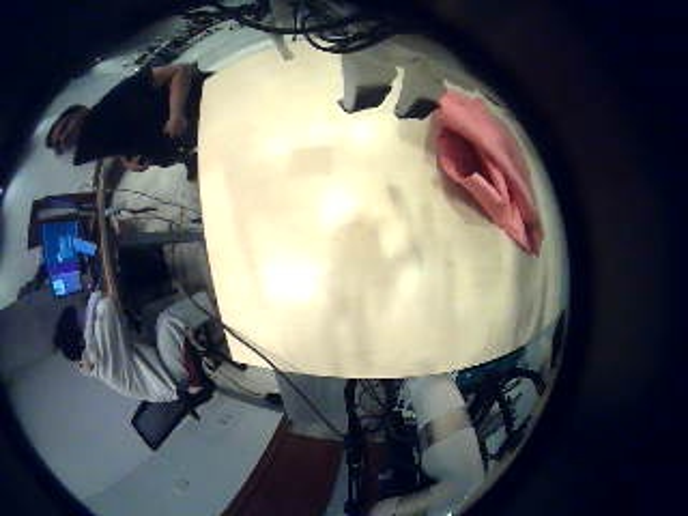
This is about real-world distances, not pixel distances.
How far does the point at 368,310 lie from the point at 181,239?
118.8cm

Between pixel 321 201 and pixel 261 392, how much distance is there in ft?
5.713

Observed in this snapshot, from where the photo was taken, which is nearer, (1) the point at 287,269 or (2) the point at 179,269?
(1) the point at 287,269

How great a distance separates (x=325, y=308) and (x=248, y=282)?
13.8 centimetres

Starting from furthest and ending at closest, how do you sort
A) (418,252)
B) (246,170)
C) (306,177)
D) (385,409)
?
(385,409)
(246,170)
(306,177)
(418,252)

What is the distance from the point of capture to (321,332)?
0.249 meters

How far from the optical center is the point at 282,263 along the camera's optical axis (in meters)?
0.246

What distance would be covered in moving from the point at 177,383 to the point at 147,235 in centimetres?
91.9

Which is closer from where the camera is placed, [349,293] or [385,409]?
[349,293]

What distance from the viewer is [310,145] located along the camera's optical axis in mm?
184

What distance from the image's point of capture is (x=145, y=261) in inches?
56.91

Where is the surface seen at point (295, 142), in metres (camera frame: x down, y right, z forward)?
(-0.215, 0.022, 0.190)

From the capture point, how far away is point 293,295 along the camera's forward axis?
25.2cm

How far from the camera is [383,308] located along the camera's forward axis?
0.669ft

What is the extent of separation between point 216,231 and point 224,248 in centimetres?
3.9

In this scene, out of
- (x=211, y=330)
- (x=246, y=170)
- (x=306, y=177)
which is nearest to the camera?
(x=306, y=177)

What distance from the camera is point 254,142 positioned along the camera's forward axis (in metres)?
0.211

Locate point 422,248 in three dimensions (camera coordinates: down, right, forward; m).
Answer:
(-0.050, 0.186, 0.165)

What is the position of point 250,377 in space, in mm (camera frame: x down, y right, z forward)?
(902, -301, 1438)

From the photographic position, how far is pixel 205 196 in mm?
272

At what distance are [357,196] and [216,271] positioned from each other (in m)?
0.274

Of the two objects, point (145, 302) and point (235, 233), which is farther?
point (145, 302)

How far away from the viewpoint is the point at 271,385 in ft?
4.445
